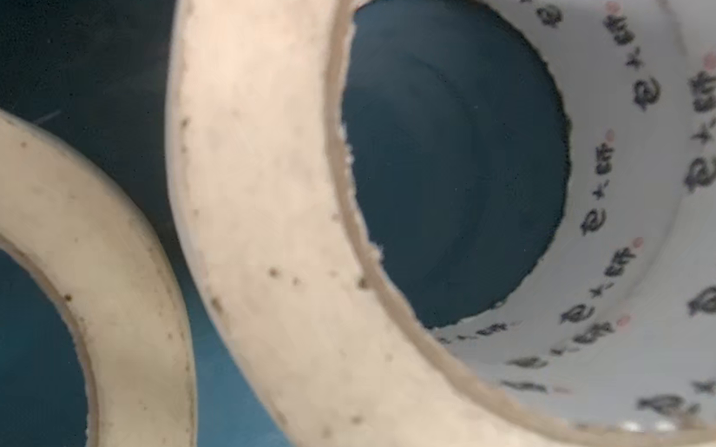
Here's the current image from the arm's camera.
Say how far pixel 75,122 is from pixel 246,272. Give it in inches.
3.3 inches
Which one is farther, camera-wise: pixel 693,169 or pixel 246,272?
pixel 693,169
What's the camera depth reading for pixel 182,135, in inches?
2.5 inches
